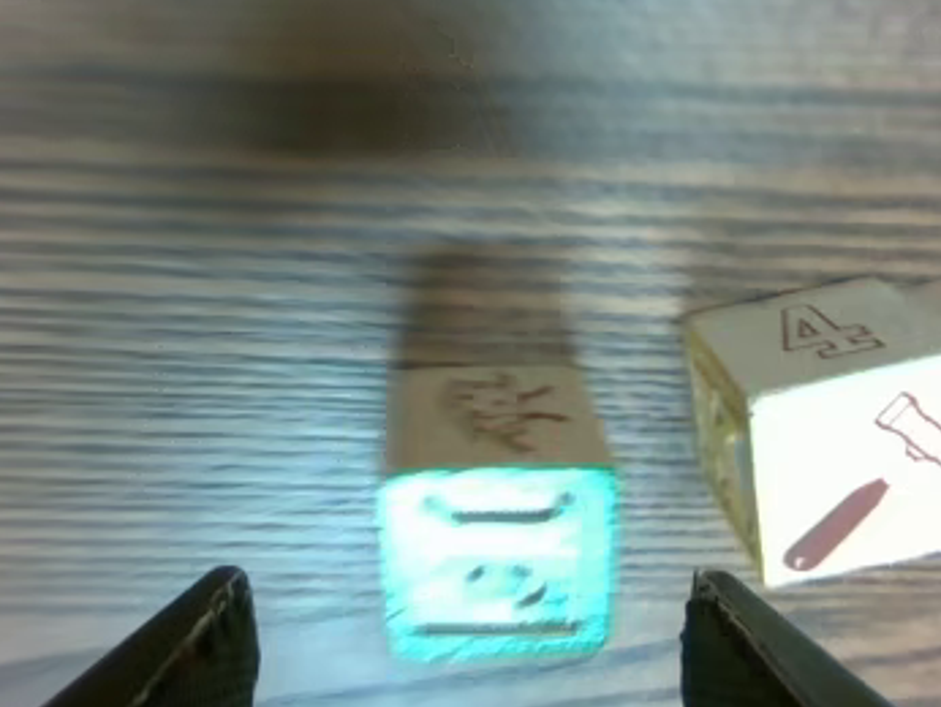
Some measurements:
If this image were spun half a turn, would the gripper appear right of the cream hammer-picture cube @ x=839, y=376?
yes
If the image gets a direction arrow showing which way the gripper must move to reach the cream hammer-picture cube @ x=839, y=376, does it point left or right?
right
